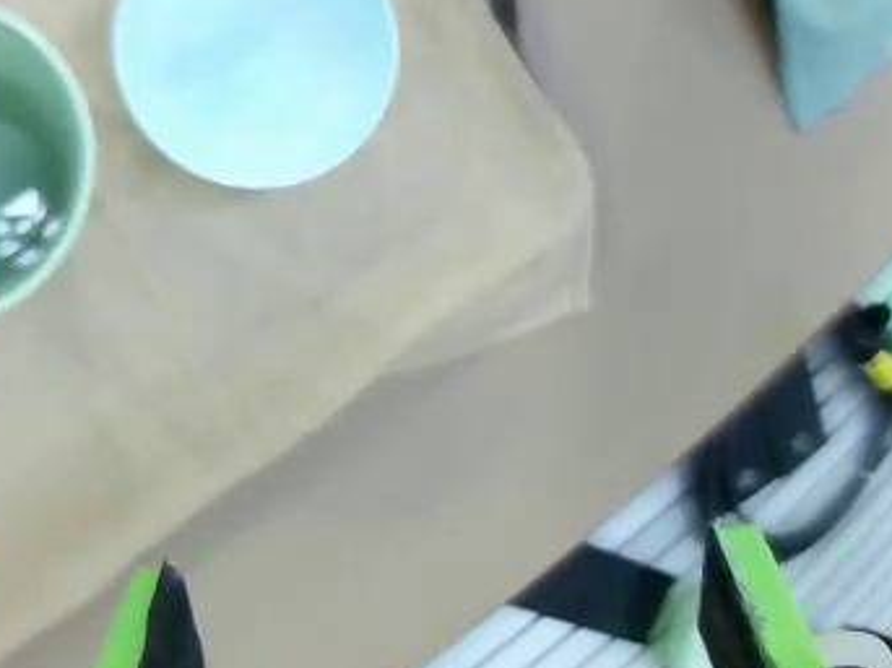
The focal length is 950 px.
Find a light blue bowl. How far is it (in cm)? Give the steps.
Position in the image: (256, 22)
Endpoints: (115, 46), (396, 46)
Size in pixels = 396 - 115 = 281 px
Actual size ~ 11.2 cm
Distance = focal length * actual size / size in pixels = 950 * 11.2 / 281 = 37.9 cm
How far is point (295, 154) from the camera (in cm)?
36.7
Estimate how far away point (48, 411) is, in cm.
38.4
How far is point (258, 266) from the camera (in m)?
0.413
